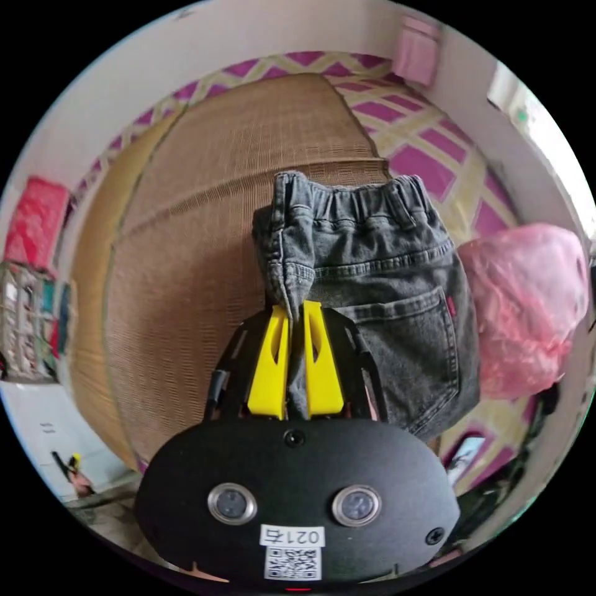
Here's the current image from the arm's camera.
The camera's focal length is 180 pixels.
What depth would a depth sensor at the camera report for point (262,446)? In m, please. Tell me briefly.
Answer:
Measured from the camera, point (262,446) is 0.043 metres away.
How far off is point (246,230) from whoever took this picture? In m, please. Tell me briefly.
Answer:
Point (246,230) has a depth from the camera of 0.275 metres.
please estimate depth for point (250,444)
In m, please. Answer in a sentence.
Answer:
From the look of it, point (250,444) is 0.043 metres from the camera.
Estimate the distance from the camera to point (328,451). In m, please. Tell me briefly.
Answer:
The camera sees point (328,451) at a depth of 0.042 metres.
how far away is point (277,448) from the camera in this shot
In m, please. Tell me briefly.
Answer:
Point (277,448) has a depth from the camera of 0.042 metres.
